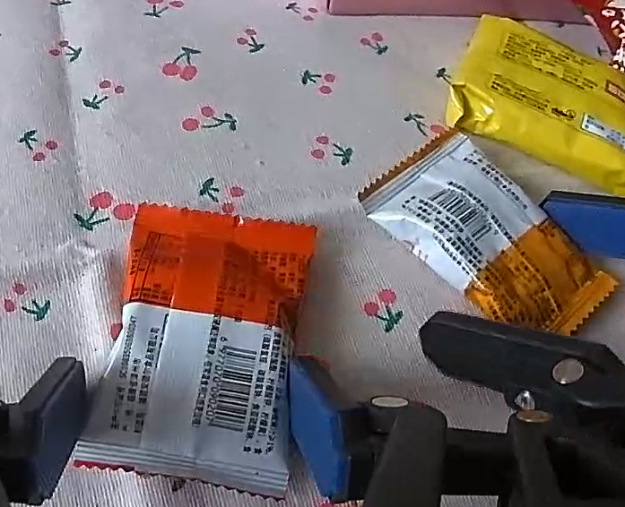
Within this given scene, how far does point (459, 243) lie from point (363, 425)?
8.9 centimetres

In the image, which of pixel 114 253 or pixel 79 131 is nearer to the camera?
pixel 114 253

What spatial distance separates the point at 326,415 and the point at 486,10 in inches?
8.44

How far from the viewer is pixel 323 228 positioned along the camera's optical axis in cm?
19.5

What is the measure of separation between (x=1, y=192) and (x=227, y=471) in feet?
0.356

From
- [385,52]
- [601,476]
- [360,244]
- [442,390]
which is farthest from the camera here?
[385,52]

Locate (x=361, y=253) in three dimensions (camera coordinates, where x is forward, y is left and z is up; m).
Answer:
(0.193, -0.014, 0.000)

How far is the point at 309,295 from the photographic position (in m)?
0.182

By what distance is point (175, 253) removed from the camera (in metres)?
0.166

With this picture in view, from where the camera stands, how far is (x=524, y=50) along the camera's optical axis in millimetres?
227

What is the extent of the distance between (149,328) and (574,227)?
13.0cm

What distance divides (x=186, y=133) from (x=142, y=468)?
0.359 ft

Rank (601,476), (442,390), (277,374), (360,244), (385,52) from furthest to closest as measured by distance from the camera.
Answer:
(385,52) → (360,244) → (442,390) → (277,374) → (601,476)

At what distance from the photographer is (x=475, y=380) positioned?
0.159m

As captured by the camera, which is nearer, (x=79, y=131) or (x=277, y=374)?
(x=277, y=374)

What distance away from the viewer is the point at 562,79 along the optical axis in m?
0.220

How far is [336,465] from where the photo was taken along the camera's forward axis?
10.6 centimetres

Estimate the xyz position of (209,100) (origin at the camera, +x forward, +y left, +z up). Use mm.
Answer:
(216, 34, 51)

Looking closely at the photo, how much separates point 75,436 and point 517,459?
0.086 metres

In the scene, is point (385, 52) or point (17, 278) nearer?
point (17, 278)

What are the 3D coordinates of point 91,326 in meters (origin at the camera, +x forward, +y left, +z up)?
(0.165, 0.056, -0.019)

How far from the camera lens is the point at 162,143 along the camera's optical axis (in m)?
0.203

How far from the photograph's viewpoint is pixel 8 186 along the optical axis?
18.5 centimetres
